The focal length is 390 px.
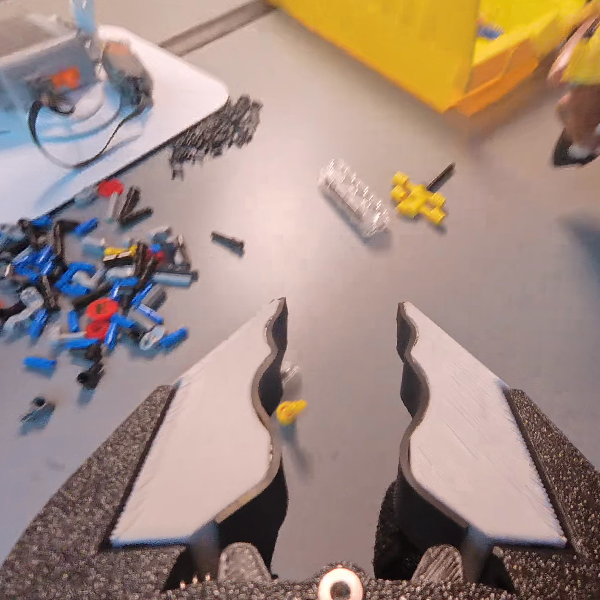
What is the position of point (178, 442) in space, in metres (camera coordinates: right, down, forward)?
(-0.024, 0.030, 0.080)

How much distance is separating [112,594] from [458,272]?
269 millimetres

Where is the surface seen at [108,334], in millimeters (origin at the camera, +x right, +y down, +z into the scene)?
(-106, 21, 233)

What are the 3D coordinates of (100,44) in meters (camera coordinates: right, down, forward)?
(-0.156, -0.202, 0.365)

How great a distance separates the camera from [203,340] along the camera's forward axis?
0.238 meters

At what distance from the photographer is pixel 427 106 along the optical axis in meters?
0.390

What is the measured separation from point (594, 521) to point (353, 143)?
343 mm

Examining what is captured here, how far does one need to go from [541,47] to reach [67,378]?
0.498 m

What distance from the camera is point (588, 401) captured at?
0.703ft

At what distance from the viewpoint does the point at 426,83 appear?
14.87 inches

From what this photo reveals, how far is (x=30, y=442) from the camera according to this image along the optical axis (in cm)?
20.3

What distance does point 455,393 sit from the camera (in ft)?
0.285

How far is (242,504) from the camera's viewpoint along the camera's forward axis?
0.065 m

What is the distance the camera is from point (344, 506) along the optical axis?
0.600 feet

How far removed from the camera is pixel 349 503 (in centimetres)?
18.4

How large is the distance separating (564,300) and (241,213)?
0.796 ft
